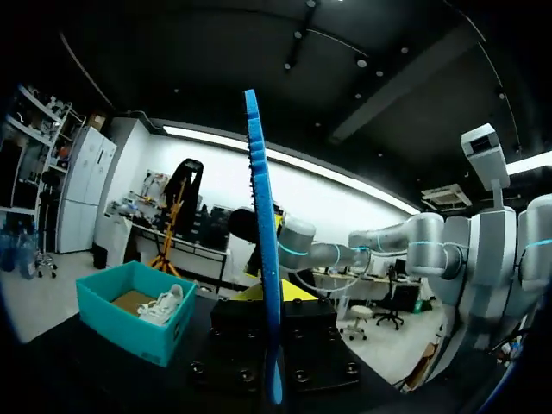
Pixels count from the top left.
lens-to-spot at pixel column 272, row 98 distance:
2.63 m
the spot at pixel column 123, row 178 depth estimate:
2.46 m
point-to-point distance the spot at pixel column 125, row 260–the spot at pixel column 272, row 98:
3.77 m
distance from camera to the spot at pixel column 423, row 209:
3.78 m
the spot at pixel column 246, row 79 z distance from camera:
2.24 m
larger camera distance the spot at pixel column 370, row 224 or the spot at pixel column 178, row 258:
the spot at pixel column 370, row 224
